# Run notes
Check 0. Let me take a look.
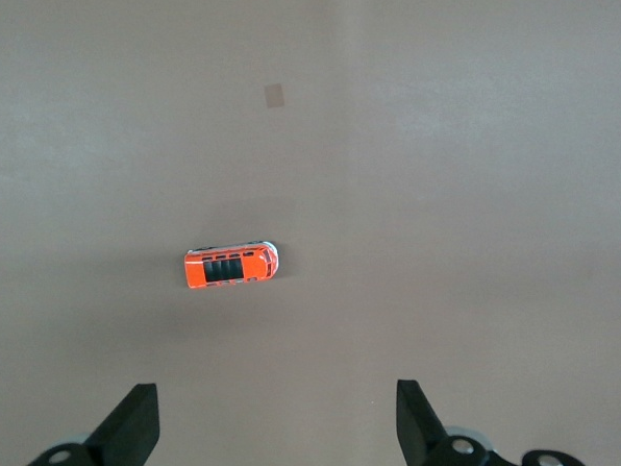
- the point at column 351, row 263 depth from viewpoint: 58.2cm.
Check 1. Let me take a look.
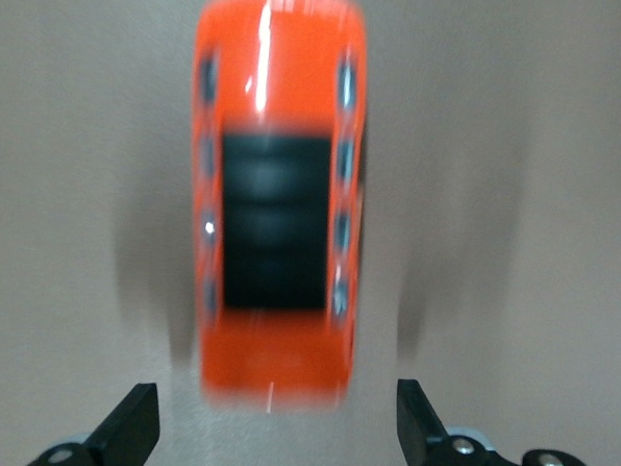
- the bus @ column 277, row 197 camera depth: 11.6cm.
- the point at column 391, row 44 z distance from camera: 14.7cm.
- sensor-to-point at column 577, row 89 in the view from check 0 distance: 54.6cm.
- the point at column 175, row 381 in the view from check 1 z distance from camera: 16.1cm.
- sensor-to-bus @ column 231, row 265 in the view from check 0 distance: 52.8cm.
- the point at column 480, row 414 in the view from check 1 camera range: 17.0cm.
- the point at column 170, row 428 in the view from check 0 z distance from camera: 62.2cm.
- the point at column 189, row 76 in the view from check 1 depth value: 14.5cm.
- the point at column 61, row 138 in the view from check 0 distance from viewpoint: 54.7cm.
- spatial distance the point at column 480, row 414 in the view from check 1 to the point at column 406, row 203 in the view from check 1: 9.6cm.
